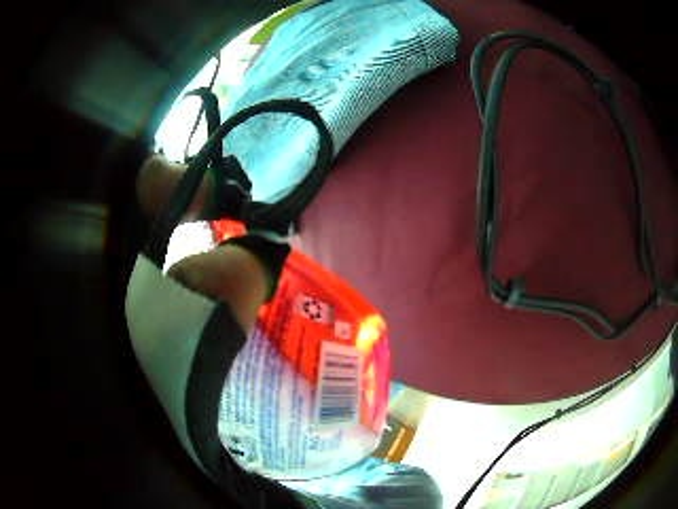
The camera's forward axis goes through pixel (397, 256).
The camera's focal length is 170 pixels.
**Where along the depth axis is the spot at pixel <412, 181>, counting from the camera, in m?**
0.09 m

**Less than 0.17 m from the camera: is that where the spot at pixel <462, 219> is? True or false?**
true

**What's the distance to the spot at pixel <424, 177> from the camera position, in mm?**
82 mm

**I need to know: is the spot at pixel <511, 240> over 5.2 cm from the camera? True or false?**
true

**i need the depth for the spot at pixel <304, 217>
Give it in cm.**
16 cm

